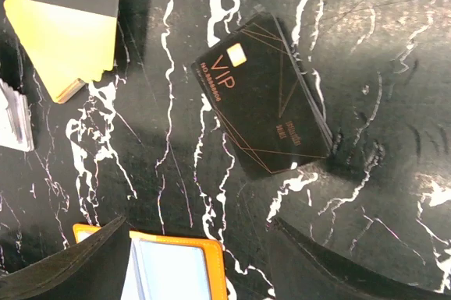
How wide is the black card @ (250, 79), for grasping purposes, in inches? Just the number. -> 2.1
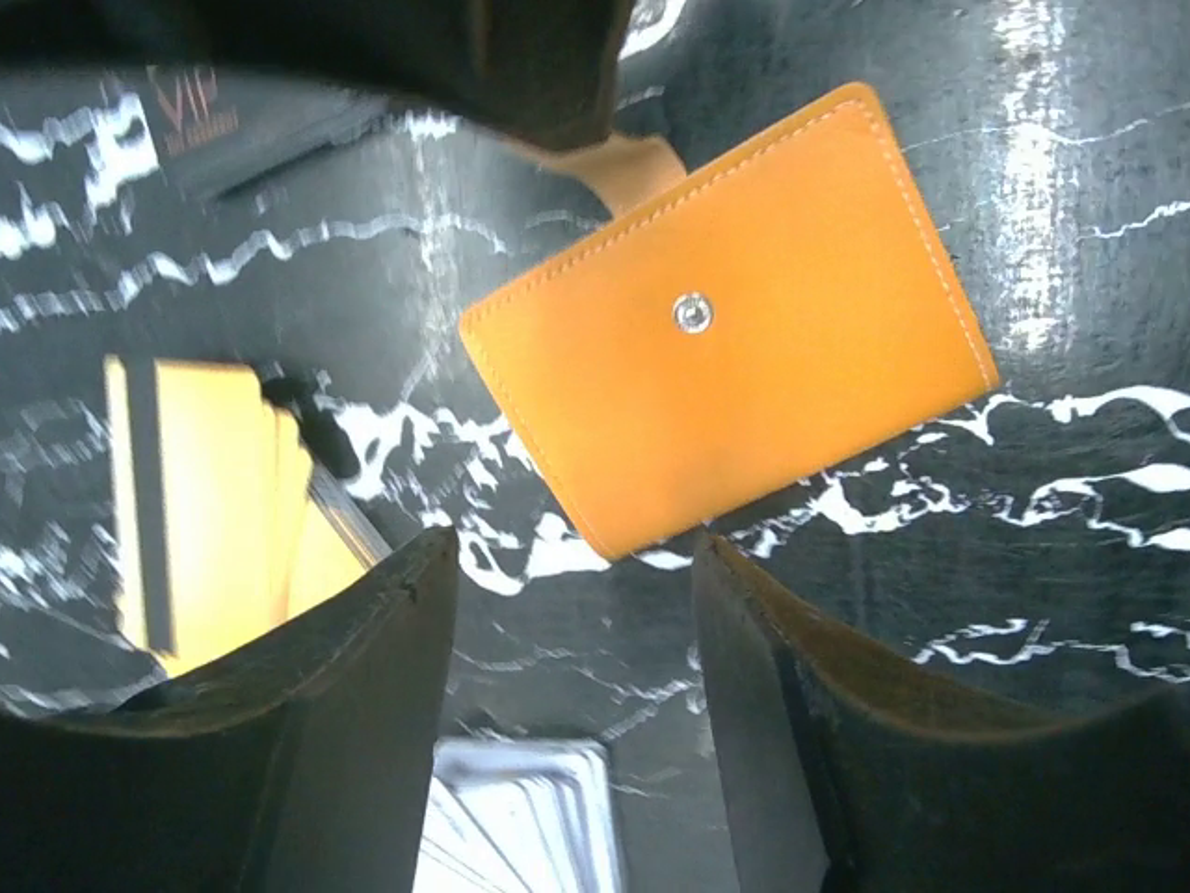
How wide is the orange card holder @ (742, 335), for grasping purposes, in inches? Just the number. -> 4.0
